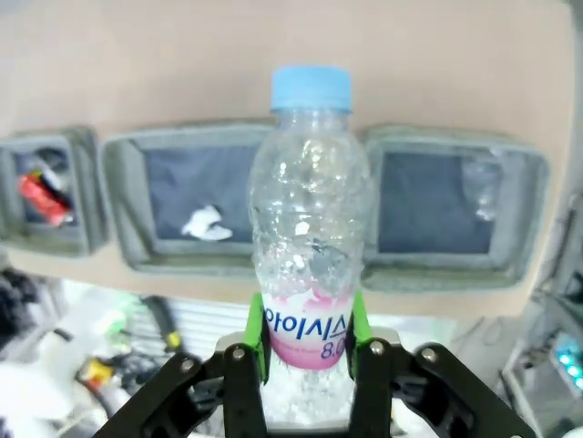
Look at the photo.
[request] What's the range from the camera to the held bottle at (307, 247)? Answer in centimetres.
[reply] Maybe 10.6 centimetres.
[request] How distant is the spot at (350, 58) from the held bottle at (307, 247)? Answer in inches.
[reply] About 16.0 inches, straight-line.
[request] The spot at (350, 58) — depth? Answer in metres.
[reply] About 0.423 metres.
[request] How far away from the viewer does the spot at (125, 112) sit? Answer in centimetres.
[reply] I'd estimate 47.8 centimetres.
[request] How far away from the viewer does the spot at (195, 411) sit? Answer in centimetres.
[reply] Close to 9.7 centimetres.
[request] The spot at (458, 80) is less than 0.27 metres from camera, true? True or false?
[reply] False.
